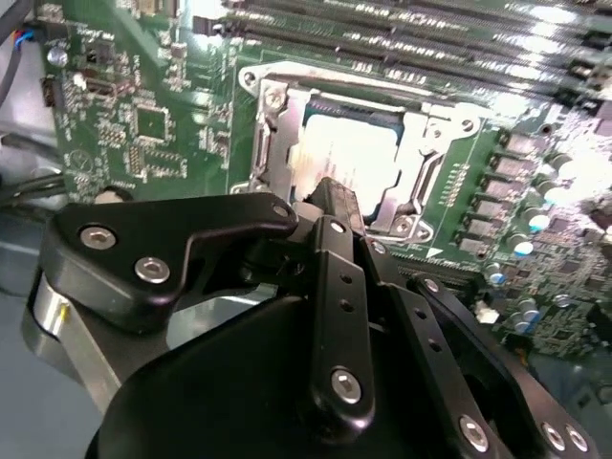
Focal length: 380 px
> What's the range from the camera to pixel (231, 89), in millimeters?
166 mm.
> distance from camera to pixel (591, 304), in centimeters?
19.9 cm.
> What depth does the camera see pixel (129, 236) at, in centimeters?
7.8 cm.
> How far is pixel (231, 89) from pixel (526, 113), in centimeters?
12.5 cm.
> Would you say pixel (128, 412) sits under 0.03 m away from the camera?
No.
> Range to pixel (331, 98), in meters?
0.157 m.
